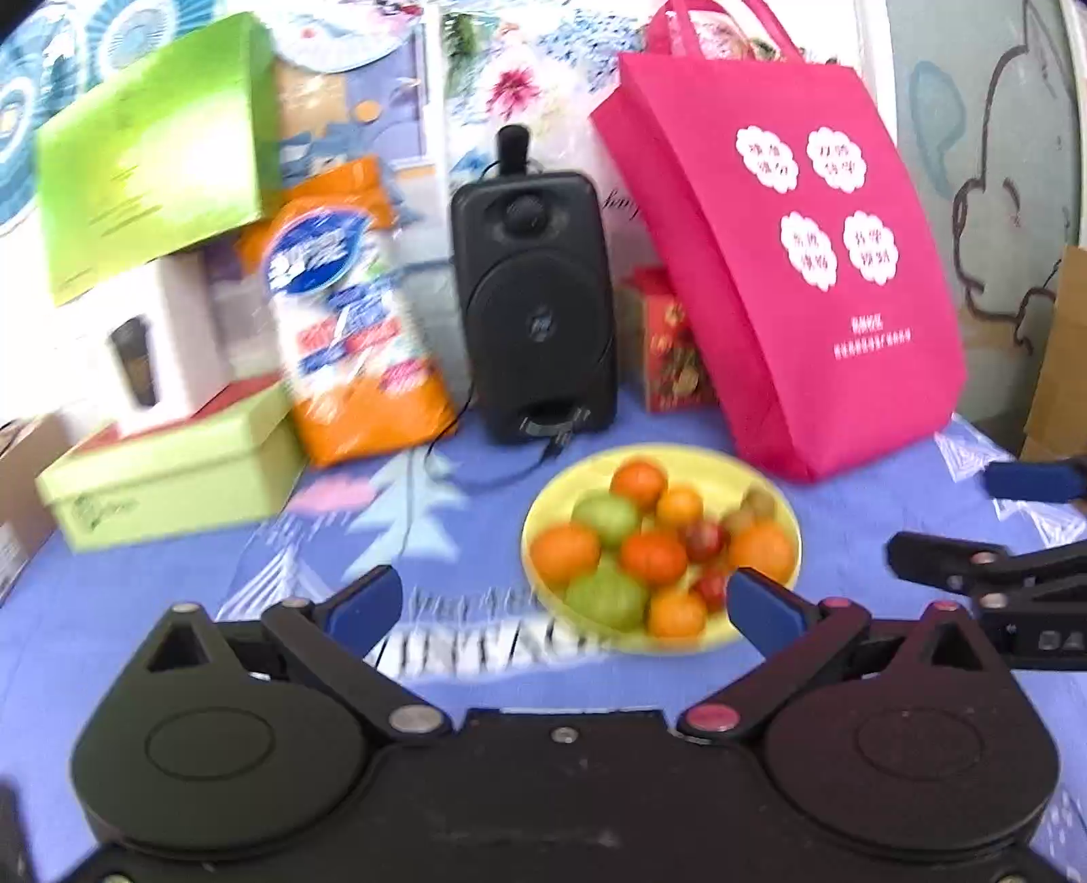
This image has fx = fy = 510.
**Which one is physically more compact, the black speaker or the orange at <564, 553>?**
orange

**relative to the black speaker, is the yellow plate at <722, 479> left or right in the picture?**
right

**With the black speaker as the reference, is the yellow plate at <722, 479> down or up on screen?**
down

**Would a person carrying the pink bag at <768, 179> over to the black speaker have to move it toward the right or the left side of the photo?**
left

**If the orange at <564, 553> had to go to where the black speaker at <530, 255> is, what would the move be in the camera's left/right, up/down and forward/back directions? Give it in centimetres.**
2.5 left, 20.2 up and 8.1 forward

**Using the pink bag at <768, 179> as the origin, is the orange at <564, 553> up or down along the image's vertical axis?**
down

